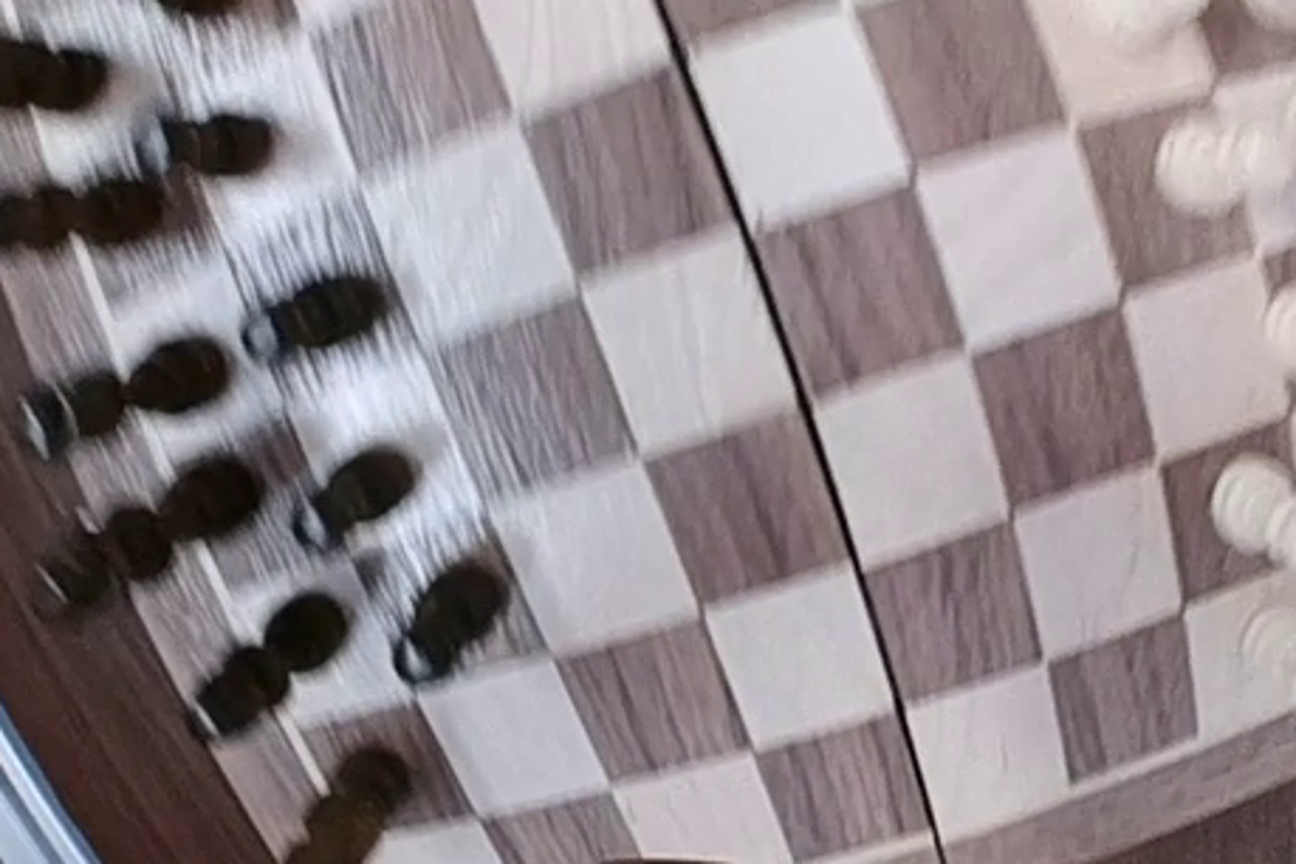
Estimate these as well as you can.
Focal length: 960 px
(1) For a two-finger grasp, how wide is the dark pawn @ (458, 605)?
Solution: Just about 1.2 centimetres.
